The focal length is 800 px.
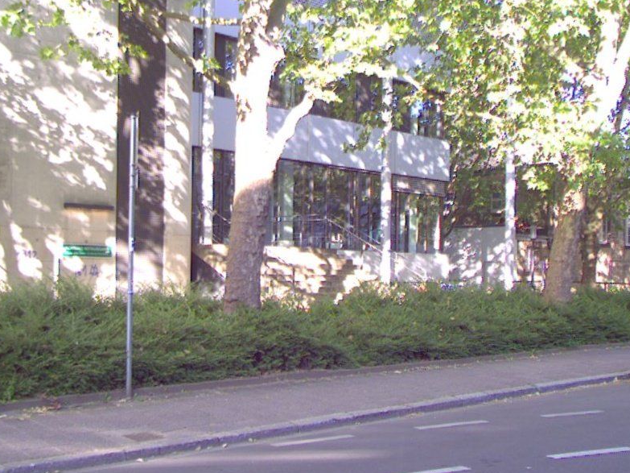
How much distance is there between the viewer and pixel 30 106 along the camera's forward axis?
1680 centimetres

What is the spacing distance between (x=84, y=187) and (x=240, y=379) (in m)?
8.91

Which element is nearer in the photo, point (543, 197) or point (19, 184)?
point (19, 184)

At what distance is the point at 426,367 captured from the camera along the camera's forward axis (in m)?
12.8

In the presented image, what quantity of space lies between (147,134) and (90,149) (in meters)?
1.64

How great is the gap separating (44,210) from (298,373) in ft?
27.8

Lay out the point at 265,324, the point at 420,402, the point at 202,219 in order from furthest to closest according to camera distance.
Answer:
the point at 202,219, the point at 265,324, the point at 420,402

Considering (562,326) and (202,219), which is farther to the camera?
(202,219)

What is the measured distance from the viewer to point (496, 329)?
1491 cm

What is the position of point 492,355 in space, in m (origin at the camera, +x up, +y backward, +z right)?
(-2.05, -14.53, 3.13)

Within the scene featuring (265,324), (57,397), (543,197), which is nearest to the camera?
(57,397)

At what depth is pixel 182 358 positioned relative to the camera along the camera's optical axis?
986 cm

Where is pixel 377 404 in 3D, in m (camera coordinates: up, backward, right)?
(-1.94, -9.59, 0.74)

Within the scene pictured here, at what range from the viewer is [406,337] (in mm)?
13052

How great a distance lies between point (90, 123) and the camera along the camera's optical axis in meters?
17.8

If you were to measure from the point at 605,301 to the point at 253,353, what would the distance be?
10.2 meters

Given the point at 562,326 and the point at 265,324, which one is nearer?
the point at 265,324

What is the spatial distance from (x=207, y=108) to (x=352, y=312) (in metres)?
9.84

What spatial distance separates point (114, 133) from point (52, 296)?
909 cm

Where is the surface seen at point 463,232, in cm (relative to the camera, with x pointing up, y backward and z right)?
(19, -4575, 821)

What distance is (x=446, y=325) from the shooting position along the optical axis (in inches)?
572

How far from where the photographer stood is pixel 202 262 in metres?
20.8

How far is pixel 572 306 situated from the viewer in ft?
56.1
